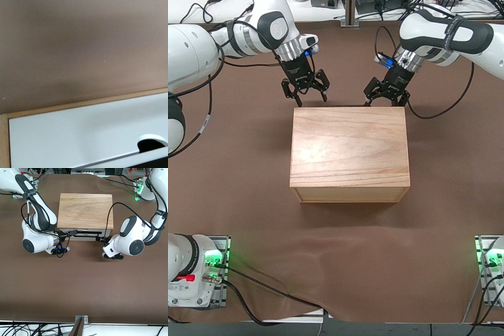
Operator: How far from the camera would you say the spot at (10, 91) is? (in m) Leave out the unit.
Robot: 0.266
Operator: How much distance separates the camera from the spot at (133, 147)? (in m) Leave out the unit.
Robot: 0.232
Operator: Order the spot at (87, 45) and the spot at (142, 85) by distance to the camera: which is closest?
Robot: spot at (87, 45)
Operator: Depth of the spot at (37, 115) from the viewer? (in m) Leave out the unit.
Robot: 0.285
